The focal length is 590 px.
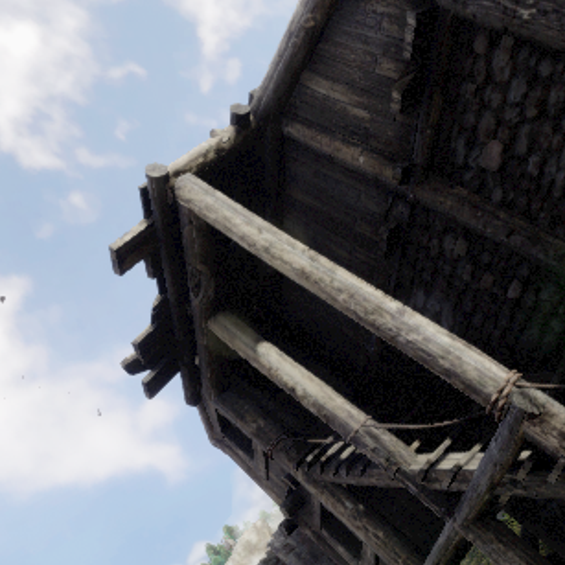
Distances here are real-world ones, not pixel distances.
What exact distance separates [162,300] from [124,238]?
5.40 ft

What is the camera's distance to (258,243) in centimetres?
723

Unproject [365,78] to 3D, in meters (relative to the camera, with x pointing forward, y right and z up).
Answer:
(7.73, 1.08, 2.58)

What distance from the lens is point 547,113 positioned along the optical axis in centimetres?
614

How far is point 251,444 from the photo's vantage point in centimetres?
1198

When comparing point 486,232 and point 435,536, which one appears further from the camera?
point 435,536

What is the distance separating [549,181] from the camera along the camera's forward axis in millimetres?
6463

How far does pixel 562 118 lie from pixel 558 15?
101cm

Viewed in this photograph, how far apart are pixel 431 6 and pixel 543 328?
407 cm

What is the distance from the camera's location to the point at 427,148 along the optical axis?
290 inches

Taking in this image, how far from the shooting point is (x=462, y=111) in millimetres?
6890

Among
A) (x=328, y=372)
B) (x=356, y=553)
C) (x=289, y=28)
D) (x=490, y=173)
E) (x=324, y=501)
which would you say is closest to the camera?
(x=490, y=173)

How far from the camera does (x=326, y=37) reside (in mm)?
7890

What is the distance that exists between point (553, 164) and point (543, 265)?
122cm

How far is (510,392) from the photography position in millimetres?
5335

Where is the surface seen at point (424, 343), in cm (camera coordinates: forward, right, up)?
(586, 144, -63)

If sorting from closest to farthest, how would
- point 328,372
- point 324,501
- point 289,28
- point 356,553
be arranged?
1. point 289,28
2. point 324,501
3. point 356,553
4. point 328,372

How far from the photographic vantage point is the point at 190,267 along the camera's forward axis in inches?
349

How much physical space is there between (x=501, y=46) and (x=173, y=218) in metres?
4.71

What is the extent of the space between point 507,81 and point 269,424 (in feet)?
22.1

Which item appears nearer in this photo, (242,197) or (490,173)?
(490,173)

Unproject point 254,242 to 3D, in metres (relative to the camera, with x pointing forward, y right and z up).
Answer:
(7.27, -0.32, 0.47)

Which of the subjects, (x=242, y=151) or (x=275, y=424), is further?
(x=275, y=424)
